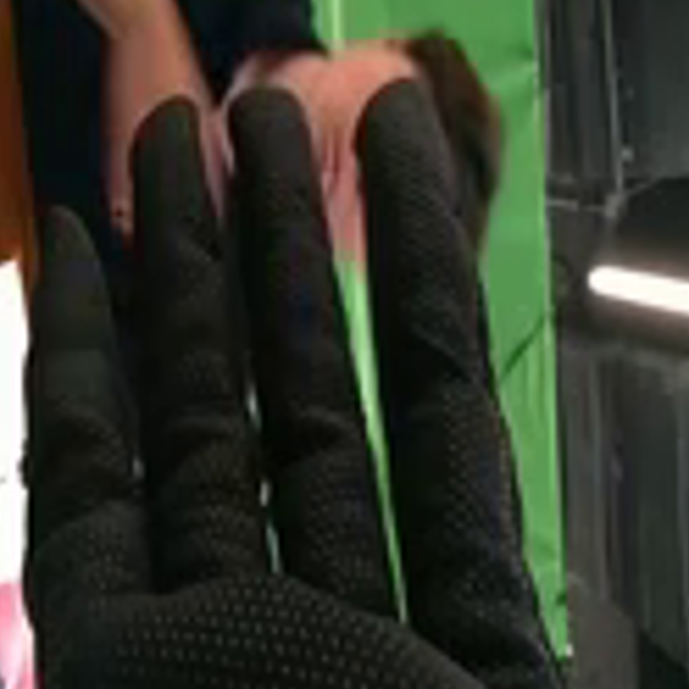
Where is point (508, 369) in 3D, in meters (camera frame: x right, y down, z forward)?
(0.376, 0.031, 1.521)

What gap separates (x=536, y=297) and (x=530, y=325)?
0.04 meters

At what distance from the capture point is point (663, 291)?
2005 mm

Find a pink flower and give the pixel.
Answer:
(2,641)

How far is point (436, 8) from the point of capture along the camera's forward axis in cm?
137.9

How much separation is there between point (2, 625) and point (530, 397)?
1.39 m

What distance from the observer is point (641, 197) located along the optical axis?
7.226 ft

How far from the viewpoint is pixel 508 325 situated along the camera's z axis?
1516 mm

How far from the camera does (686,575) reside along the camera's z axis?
2137 mm

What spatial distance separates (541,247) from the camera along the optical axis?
1506 millimetres

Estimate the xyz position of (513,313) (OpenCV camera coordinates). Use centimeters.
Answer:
(38.8, -4.2, 151.5)

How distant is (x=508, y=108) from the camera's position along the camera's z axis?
57.07 inches

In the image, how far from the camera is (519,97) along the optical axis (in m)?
1.45
